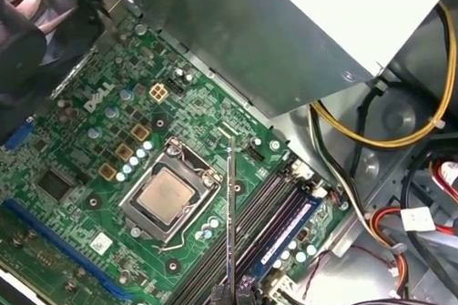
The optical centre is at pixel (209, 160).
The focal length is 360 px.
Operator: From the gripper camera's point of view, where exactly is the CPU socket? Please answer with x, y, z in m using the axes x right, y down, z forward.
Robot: (-0.022, 0.018, 0.262)
